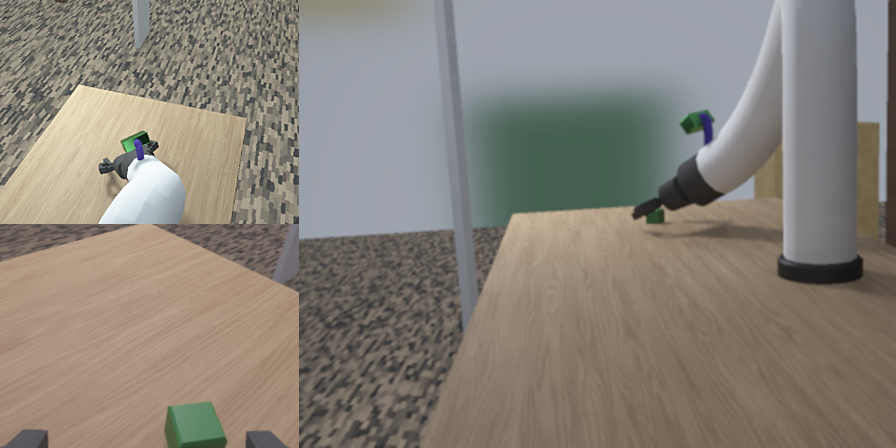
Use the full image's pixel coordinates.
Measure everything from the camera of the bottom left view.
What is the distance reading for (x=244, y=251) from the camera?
2090mm

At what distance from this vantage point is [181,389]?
0.672 ft

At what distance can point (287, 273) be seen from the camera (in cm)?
175.9

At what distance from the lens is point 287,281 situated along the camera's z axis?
5.965 feet

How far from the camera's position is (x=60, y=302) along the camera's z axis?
265 millimetres

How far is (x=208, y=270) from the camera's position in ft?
1.067

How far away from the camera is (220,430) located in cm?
15.7

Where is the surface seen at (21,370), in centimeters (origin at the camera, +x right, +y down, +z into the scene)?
(-7.8, 2.1, 20.8)

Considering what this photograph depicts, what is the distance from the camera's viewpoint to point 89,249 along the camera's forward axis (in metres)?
0.341

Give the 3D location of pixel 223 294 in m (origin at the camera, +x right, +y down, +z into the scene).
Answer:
(0.067, -0.037, 0.292)

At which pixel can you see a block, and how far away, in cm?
(194, 436), 15.3 cm
